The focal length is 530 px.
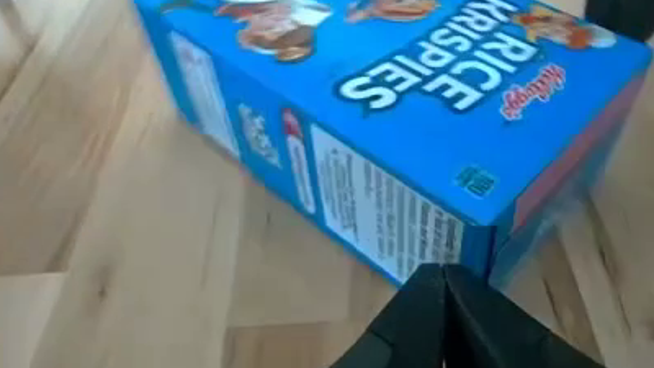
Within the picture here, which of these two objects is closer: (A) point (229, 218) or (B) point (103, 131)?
(A) point (229, 218)

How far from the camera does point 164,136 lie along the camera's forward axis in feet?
0.592

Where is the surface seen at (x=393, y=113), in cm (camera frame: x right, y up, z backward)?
(1.4, 1.5, -11.2)

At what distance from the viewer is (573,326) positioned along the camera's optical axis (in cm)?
12.1

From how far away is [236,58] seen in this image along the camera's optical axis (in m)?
0.130

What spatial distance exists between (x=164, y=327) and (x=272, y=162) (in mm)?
49

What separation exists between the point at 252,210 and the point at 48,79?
0.104 metres

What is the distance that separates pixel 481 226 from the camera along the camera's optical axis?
0.304 feet

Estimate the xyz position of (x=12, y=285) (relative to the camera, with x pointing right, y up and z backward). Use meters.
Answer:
(-0.081, -0.026, -0.148)

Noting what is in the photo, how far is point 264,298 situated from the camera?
0.136 m

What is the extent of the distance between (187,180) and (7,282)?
52mm

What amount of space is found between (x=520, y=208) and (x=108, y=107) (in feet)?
0.486

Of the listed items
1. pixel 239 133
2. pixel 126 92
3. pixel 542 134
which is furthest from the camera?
pixel 126 92

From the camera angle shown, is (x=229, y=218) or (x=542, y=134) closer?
(x=542, y=134)

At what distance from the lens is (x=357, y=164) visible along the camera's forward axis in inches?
4.40

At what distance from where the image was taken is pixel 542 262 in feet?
0.438

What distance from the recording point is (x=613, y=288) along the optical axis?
12.6 cm

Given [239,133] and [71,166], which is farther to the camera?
[71,166]

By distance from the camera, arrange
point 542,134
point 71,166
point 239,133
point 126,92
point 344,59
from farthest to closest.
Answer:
point 126,92 → point 71,166 → point 239,133 → point 344,59 → point 542,134

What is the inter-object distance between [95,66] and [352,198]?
5.28 inches

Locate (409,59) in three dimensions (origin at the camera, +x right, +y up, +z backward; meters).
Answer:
(0.020, 0.029, -0.123)

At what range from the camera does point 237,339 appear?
0.427 feet

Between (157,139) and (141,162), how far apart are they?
10 millimetres
